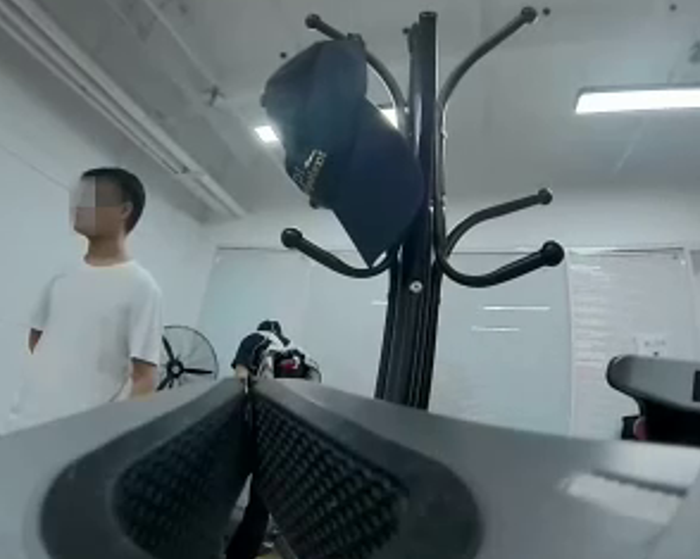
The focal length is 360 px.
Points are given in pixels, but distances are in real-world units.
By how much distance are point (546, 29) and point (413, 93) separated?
2.954m

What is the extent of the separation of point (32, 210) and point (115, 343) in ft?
6.209

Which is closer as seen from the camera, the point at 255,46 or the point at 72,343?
the point at 72,343

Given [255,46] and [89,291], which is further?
[255,46]

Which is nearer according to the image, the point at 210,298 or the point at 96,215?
the point at 96,215

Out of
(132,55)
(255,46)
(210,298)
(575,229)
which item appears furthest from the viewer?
(210,298)

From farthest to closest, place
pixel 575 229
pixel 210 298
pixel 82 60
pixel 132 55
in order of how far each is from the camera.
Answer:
1. pixel 210 298
2. pixel 575 229
3. pixel 132 55
4. pixel 82 60

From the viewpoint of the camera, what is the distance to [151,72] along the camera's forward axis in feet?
8.209

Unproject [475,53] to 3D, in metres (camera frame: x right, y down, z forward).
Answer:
(0.182, -0.287, 0.427)

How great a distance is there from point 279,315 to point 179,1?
2974 mm

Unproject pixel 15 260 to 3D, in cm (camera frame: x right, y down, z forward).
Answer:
(-222.9, -2.8, 177.6)

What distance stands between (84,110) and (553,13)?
3855 mm

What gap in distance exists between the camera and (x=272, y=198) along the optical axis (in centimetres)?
381.6

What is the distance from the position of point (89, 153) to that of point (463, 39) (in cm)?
323.8

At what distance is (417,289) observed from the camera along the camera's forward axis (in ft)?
1.190

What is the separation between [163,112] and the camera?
273.2cm

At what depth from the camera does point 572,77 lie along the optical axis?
275.4 cm

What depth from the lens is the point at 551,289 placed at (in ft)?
9.858

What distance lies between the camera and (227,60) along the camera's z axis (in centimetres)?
283.2

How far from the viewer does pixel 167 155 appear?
2.616 m

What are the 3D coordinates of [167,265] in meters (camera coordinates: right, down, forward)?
(-1.745, -0.094, 3.196)

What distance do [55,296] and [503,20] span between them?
334.0 centimetres

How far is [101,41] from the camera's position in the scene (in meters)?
1.954
